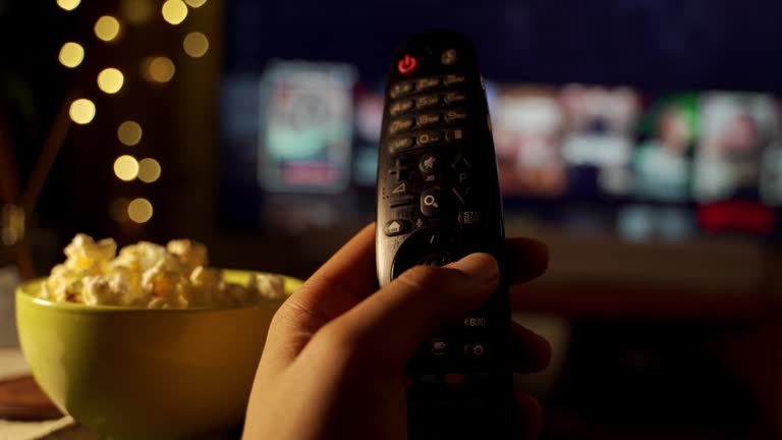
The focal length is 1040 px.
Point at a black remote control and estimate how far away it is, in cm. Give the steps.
Position in the image: (444, 226)
Opposite edges: (426, 34), (465, 434)
Size in pixels = √((465 - 426)² + (434 - 34)²) = 402 px
True size ≈ 15.5 cm
Distance from the camera = focal length · true size / size in pixels = 1040 · 15.5 / 402 = 40.1 cm
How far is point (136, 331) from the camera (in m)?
0.35
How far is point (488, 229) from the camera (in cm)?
39.7
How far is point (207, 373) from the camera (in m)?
0.36
